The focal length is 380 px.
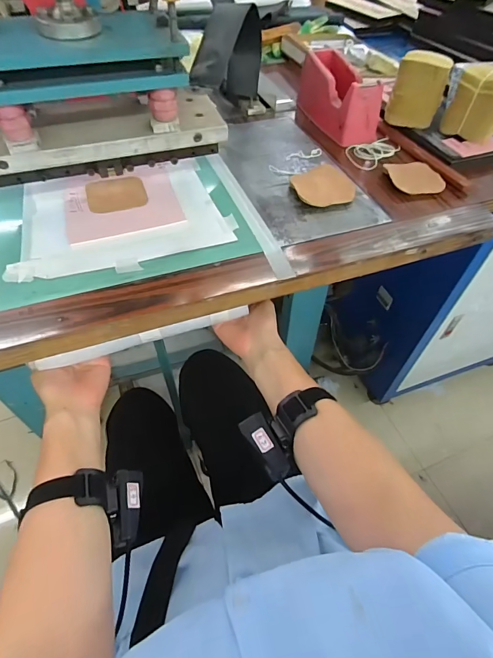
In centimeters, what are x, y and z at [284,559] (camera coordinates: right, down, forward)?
(3.9, 23.5, 38.7)

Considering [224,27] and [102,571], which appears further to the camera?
[224,27]

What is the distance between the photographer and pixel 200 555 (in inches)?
16.43

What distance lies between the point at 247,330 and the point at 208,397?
0.176m

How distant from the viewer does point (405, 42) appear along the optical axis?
1039 millimetres

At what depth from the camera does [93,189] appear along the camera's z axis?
21.88 inches

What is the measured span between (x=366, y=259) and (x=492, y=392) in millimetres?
1085

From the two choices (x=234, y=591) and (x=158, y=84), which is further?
(x=158, y=84)

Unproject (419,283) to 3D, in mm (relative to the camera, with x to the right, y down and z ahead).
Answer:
(396, -105, 869)

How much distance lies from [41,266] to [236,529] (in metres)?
0.388

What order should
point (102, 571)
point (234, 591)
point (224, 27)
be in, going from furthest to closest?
point (224, 27) → point (102, 571) → point (234, 591)

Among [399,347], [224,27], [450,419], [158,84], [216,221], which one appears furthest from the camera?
[450,419]

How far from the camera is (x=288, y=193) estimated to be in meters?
0.578

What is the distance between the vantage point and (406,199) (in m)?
0.566

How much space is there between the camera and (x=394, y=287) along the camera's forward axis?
0.951m

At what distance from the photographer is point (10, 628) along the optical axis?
26.6 centimetres

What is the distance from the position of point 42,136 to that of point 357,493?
1.659ft

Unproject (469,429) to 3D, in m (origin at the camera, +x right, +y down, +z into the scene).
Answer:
(0.715, 0.323, 1.219)

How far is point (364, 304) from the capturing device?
1.062 m

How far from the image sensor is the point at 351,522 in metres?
0.346

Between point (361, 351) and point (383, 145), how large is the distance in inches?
23.09

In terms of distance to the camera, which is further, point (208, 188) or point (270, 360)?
point (208, 188)

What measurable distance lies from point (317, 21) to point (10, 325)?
1006 millimetres
